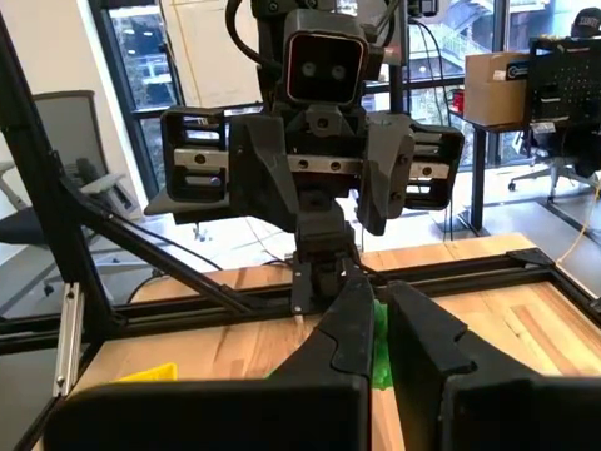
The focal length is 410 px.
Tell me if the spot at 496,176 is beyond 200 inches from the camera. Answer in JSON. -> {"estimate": false}
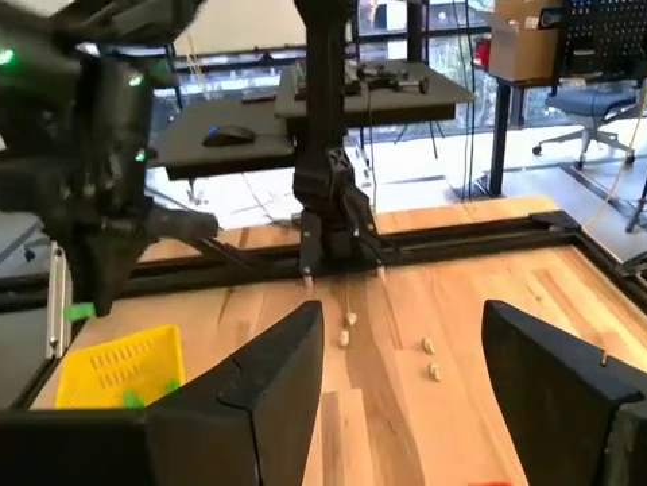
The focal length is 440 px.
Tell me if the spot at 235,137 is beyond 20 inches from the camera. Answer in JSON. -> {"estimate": true}
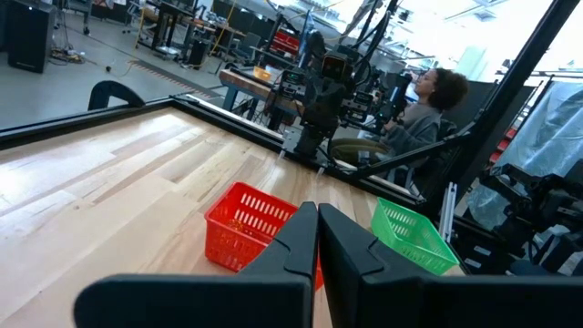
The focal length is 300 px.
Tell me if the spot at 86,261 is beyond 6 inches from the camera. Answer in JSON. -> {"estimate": true}
